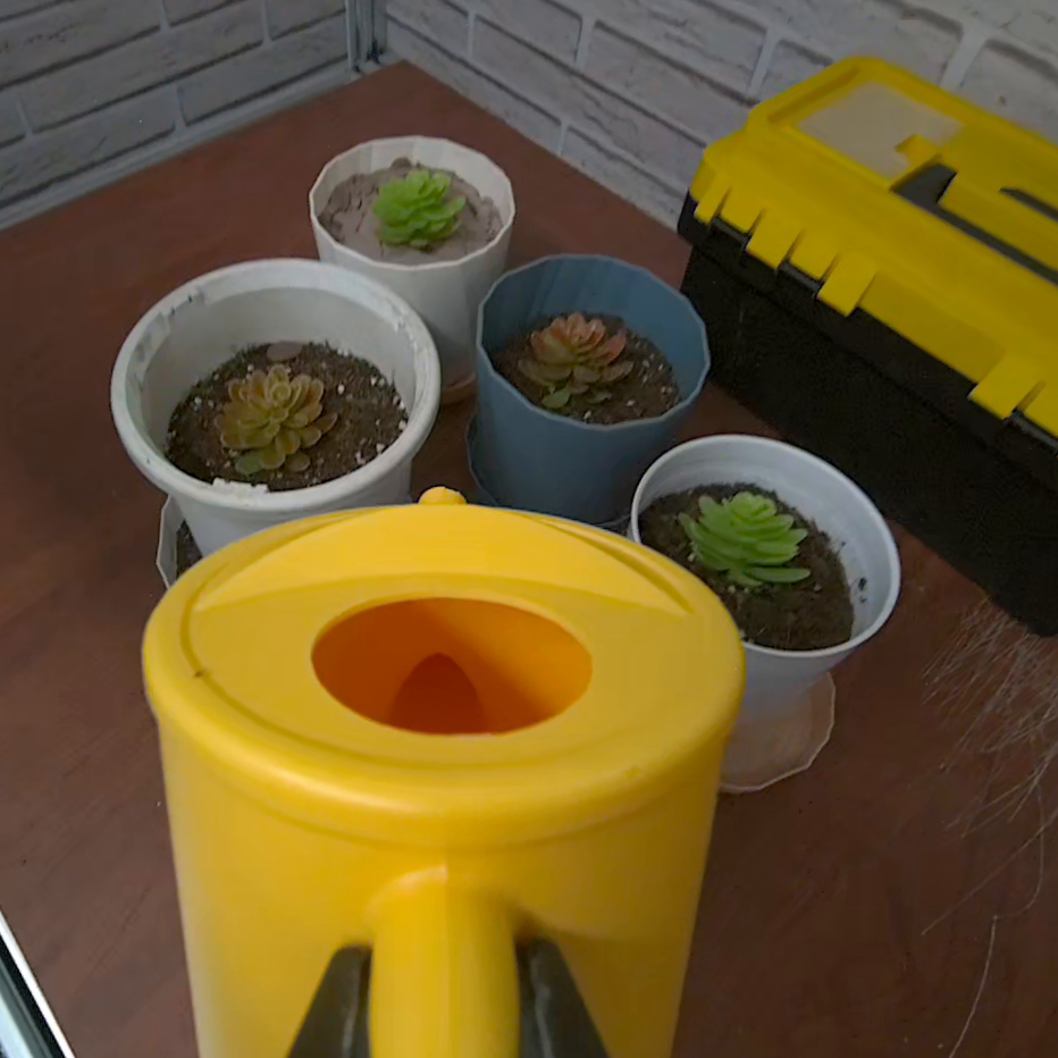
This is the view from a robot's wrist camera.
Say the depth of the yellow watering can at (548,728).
Seen from the camera, the yellow watering can at (548,728) lies at a depth of 3.4 inches.
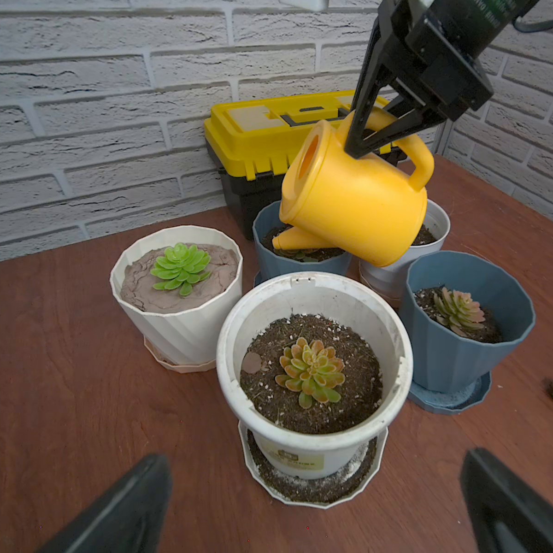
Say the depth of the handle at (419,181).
Seen from the camera, the handle at (419,181) lies at a depth of 11.4 inches.
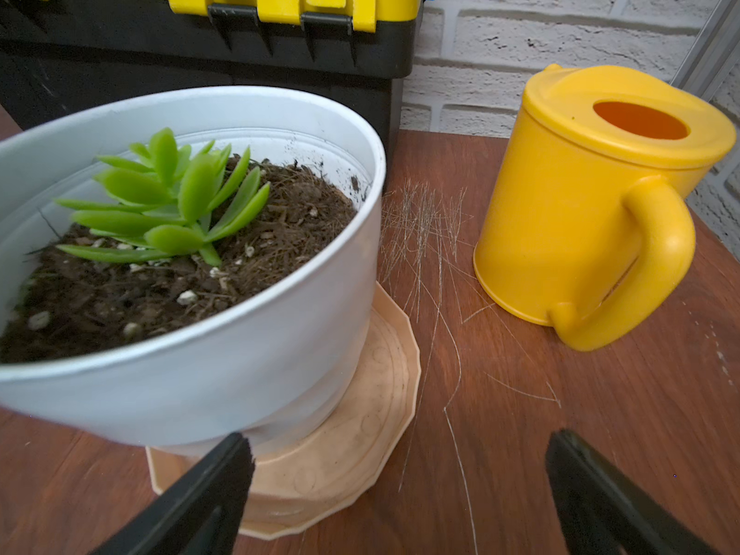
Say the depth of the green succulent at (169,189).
Seen from the camera, the green succulent at (169,189) lies at a depth of 4.8 inches.
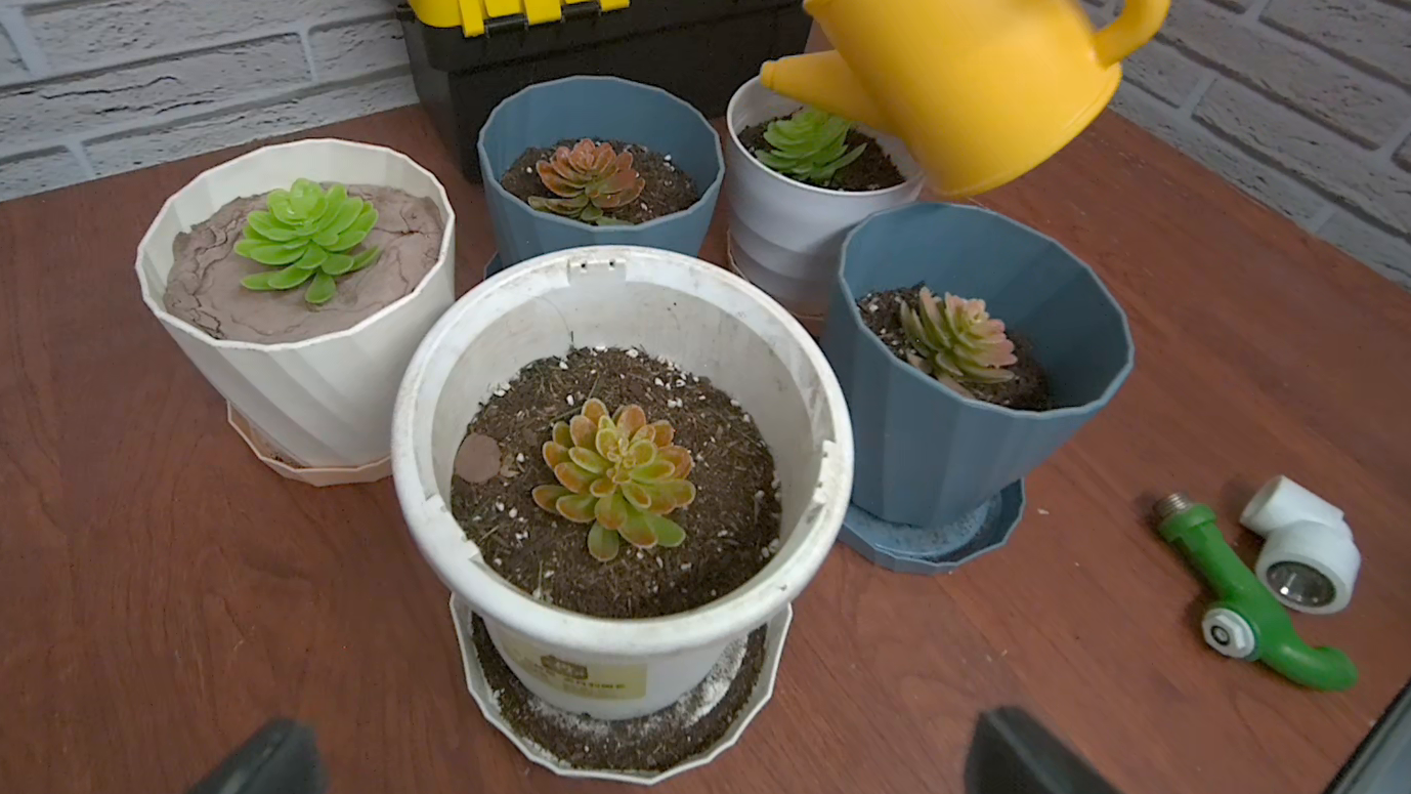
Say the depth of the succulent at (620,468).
Seen from the camera, the succulent at (620,468) lies at a depth of 10.4 inches.
